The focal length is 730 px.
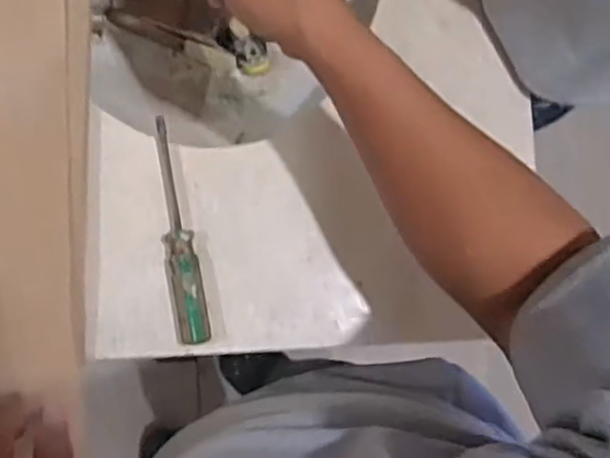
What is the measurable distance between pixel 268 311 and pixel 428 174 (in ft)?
0.65

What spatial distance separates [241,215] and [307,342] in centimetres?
11.6

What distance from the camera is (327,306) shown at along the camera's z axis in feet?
1.93

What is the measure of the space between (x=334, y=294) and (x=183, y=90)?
0.27 m

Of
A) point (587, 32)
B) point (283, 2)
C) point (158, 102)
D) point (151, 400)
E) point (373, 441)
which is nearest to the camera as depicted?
point (373, 441)

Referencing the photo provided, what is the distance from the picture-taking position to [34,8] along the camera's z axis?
0.57 metres

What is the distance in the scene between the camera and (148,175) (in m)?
0.58

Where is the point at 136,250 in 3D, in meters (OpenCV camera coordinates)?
(-0.135, 0.017, 0.576)

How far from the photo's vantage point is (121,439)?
52.14 inches

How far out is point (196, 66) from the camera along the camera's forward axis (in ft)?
2.39

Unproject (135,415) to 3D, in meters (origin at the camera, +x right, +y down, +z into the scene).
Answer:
(-0.317, 0.349, 1.346)

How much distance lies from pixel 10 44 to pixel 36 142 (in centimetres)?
8.3

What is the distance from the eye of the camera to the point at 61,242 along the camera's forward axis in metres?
0.55

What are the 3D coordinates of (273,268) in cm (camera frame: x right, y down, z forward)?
(-2.6, 3.3, 59.1)

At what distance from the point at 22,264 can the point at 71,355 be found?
0.08 meters

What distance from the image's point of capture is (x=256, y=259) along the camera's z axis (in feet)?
1.94

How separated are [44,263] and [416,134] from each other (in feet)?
0.98

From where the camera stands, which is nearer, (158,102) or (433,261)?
(433,261)

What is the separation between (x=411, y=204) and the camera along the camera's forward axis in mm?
459

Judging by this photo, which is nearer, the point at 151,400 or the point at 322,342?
the point at 322,342

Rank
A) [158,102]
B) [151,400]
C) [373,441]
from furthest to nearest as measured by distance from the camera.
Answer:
[151,400]
[158,102]
[373,441]

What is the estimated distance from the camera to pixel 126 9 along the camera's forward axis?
718 mm

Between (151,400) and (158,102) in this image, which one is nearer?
(158,102)
